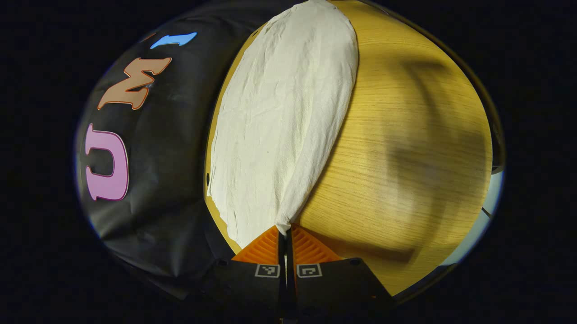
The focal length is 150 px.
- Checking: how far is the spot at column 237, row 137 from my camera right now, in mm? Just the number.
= 247
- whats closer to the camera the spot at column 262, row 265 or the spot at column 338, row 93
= spot at column 262, row 265
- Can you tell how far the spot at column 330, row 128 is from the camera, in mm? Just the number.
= 105
